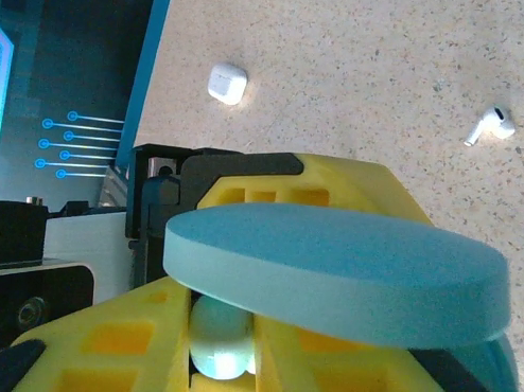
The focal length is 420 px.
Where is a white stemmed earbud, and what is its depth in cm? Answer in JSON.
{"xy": [495, 122], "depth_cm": 27.5}
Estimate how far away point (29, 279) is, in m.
0.101
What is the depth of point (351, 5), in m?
0.388
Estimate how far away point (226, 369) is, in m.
0.083
